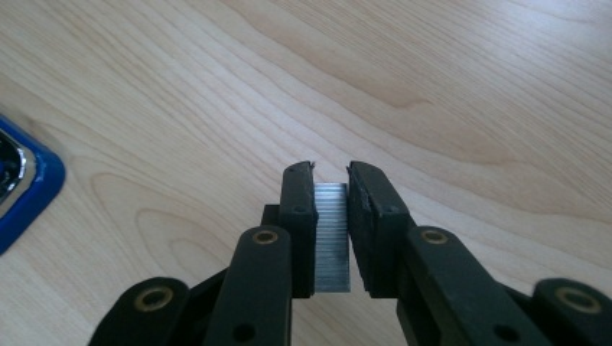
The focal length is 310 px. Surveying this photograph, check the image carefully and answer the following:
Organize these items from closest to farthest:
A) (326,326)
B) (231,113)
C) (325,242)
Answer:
1. (325,242)
2. (326,326)
3. (231,113)

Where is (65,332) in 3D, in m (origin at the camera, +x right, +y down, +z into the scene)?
(-0.101, 0.067, 0.131)

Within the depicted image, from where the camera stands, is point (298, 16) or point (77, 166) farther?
point (298, 16)

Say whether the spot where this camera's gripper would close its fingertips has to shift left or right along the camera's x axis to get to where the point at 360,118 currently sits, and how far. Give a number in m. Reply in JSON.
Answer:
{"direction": "right", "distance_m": 0.018}

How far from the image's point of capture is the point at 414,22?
172mm

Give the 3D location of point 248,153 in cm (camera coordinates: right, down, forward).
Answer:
(-2.7, -0.9, 15.2)

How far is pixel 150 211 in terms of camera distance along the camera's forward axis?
14.5 cm

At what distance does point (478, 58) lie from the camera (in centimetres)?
16.6

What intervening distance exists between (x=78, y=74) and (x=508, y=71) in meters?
0.226

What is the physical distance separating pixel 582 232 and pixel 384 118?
10.3 cm

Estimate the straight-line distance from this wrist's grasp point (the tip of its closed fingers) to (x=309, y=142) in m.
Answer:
0.047

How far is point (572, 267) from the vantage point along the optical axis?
0.452ft

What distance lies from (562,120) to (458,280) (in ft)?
0.487

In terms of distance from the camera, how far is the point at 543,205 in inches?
5.70

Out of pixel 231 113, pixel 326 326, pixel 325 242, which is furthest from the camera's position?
pixel 231 113

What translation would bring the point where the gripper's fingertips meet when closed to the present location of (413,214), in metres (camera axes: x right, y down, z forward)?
(0.041, 0.013, 0.032)

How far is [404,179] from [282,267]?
0.102 metres

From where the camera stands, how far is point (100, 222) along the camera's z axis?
0.143 metres

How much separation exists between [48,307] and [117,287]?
1.16 inches

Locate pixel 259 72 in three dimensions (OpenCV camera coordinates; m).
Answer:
(-0.024, -0.052, 0.164)

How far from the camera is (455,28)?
0.171 meters

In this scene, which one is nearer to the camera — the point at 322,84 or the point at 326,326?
the point at 326,326

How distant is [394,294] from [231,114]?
11.5 cm

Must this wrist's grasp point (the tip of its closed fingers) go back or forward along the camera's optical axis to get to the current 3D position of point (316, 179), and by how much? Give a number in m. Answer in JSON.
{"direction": "forward", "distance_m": 0.036}

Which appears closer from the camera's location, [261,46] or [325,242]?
[325,242]

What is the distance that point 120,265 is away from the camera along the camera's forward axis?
5.44 inches

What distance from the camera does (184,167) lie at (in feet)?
0.492
